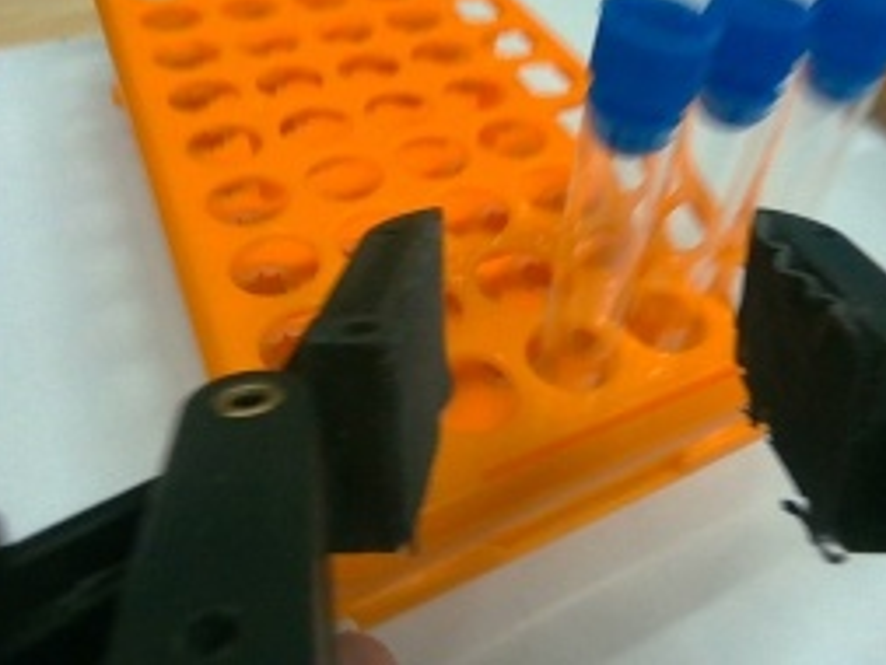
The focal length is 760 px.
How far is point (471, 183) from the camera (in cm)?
18.4
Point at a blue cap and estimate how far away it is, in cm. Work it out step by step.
Location: (656, 36)
Endpoints: (590, 61), (699, 86)
Size in pixels = sqrt((699 - 590)^2 + (86 - 61)^2) = 112 px
Real size ≈ 1.5 cm
Depth = focal length * real size / size in pixels = 760 * 1.5 / 112 = 10.2 cm
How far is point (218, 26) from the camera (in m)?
0.225
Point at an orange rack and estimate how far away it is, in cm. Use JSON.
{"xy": [348, 82], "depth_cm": 21.0}
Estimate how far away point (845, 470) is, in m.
0.077
